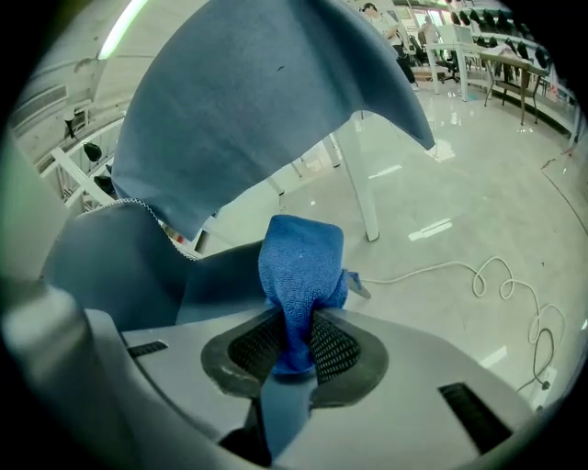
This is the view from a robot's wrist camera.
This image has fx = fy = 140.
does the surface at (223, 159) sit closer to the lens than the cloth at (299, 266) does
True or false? false
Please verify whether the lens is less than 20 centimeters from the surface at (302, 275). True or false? true
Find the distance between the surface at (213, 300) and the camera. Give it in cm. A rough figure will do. Estimated at 23 centimeters.
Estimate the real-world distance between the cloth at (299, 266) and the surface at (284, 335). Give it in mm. That's roughly 58 millimeters.
